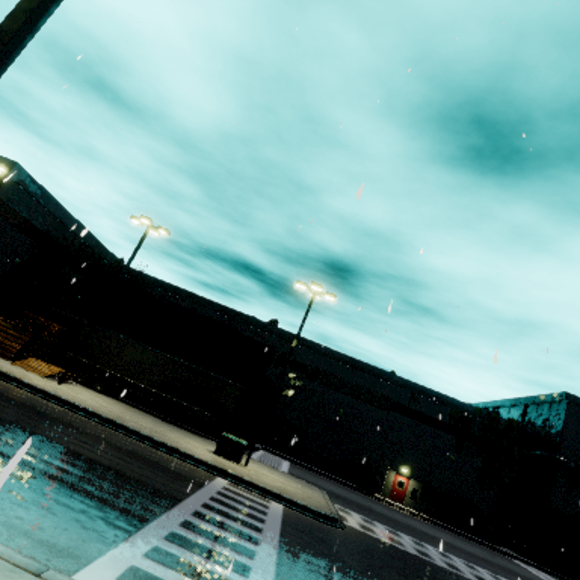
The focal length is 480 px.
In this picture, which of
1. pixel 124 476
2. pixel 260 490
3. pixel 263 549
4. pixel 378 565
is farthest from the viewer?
pixel 260 490

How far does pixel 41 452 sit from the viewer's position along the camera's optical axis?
43.5ft

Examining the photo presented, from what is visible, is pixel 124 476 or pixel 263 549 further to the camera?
pixel 124 476

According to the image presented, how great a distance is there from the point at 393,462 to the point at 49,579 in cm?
4581

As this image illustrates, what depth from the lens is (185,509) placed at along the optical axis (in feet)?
44.7

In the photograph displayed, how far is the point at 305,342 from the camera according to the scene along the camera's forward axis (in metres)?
51.2

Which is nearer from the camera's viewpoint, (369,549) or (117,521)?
(117,521)

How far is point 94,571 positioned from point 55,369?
22.6 meters

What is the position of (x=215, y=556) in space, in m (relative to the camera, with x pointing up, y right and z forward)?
(-5.35, -1.47, 10.89)

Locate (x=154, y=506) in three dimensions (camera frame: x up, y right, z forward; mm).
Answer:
(-5072, -3189, 12688)

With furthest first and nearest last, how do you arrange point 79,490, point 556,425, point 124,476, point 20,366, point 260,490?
point 556,425 > point 20,366 > point 260,490 > point 124,476 > point 79,490

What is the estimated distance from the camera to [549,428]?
173 feet

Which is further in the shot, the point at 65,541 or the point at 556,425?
the point at 556,425

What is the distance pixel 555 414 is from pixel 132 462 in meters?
49.2

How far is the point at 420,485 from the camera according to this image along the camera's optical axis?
47.9 metres

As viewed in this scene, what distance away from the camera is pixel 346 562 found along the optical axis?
15474mm

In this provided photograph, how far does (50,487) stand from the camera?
10.8 meters

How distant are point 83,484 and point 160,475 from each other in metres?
4.88

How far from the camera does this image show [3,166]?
30073 millimetres

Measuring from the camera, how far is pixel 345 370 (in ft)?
166

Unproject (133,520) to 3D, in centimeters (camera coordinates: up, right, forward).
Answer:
(-464, -318, 1099)

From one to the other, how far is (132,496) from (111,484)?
703 millimetres

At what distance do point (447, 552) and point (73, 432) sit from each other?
871 inches
